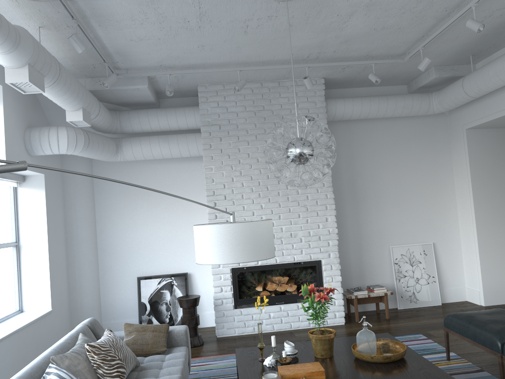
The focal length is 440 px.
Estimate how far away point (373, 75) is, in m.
5.072
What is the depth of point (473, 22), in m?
3.732
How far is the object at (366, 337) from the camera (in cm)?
320.0
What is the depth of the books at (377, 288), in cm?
592.5
